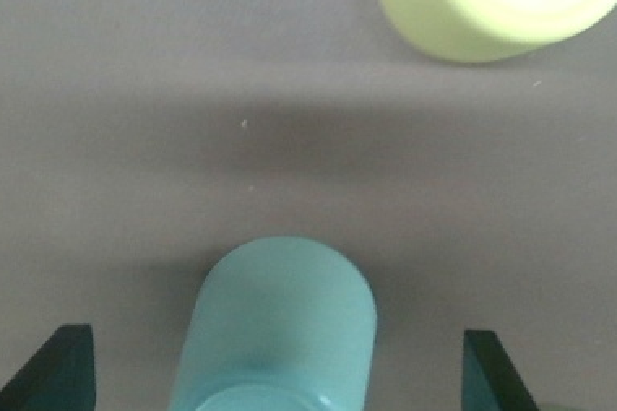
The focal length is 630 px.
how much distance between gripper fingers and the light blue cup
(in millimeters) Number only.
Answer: 17
